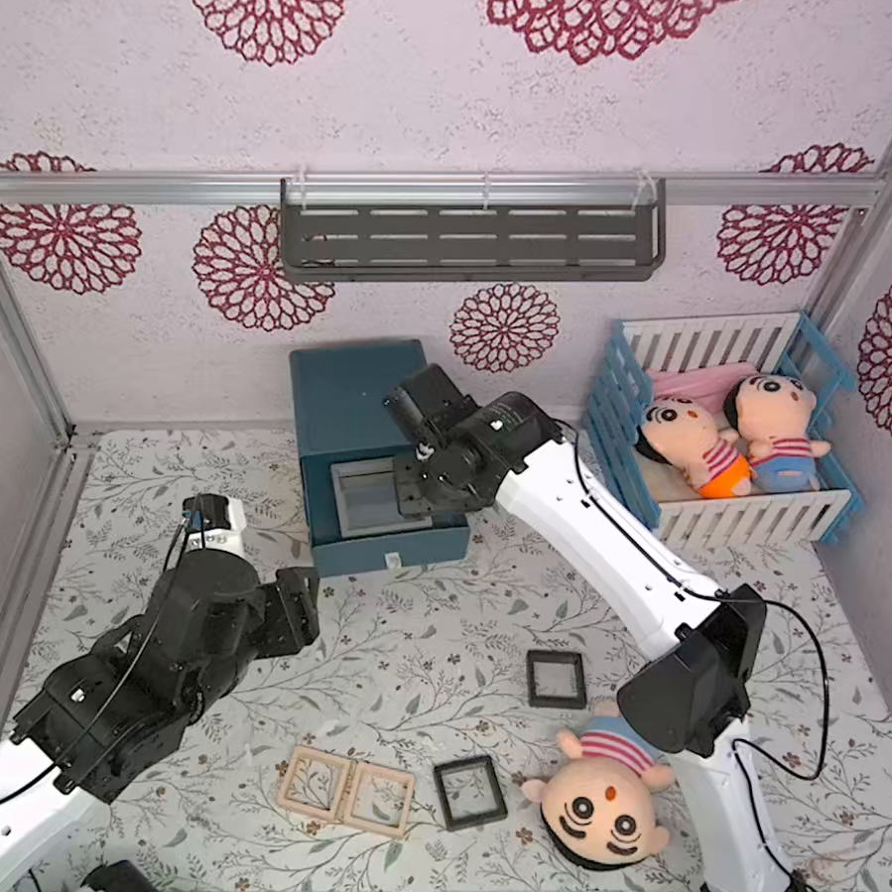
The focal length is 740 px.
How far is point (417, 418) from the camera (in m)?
0.67
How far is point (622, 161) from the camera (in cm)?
94.8
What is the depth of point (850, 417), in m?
1.06
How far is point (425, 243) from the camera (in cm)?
96.1
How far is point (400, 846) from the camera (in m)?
0.82
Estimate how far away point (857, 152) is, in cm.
94.6
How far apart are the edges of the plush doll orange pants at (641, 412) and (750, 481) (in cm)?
18.0
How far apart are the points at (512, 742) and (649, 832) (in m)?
0.18
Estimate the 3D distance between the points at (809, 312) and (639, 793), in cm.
76.5
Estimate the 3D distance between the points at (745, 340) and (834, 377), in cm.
14.0
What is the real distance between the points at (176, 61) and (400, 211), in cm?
31.7
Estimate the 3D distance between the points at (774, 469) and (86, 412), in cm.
108.3
